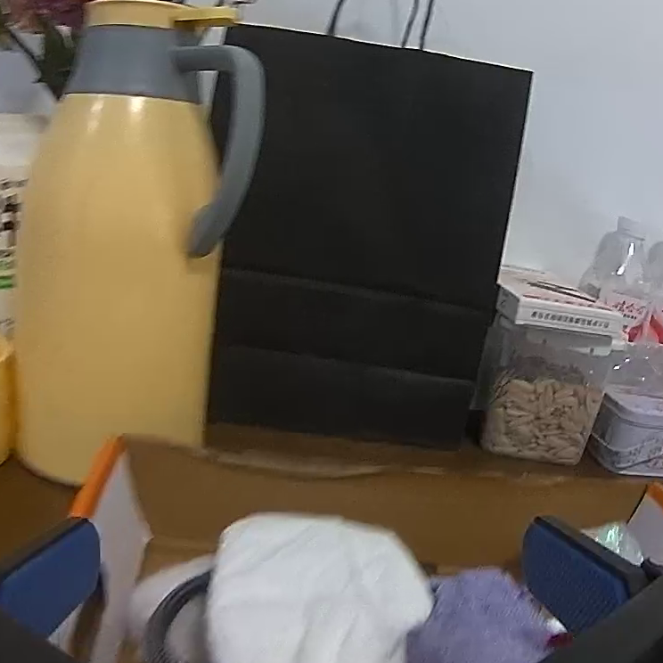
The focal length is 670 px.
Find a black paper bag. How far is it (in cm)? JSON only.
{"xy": [362, 261], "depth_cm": 52.5}
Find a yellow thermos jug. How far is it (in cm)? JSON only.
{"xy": [110, 297], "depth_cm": 38.0}
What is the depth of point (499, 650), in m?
0.250
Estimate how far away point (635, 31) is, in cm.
56.1
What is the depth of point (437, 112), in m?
0.488
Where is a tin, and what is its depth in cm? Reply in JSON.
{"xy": [651, 439], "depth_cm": 54.6}
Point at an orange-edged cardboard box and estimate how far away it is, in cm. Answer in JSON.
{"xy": [379, 495], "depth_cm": 35.9}
